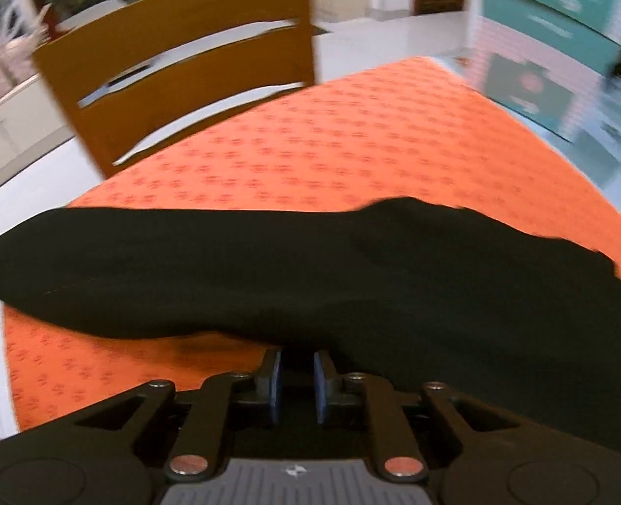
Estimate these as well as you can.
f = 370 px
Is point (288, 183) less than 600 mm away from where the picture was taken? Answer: Yes
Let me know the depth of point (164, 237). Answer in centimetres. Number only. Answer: 26.9
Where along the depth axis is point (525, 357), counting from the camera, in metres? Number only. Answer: 0.203
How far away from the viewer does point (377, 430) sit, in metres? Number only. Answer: 0.067
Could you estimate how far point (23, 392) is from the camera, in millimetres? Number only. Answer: 207
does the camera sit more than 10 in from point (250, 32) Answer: Yes
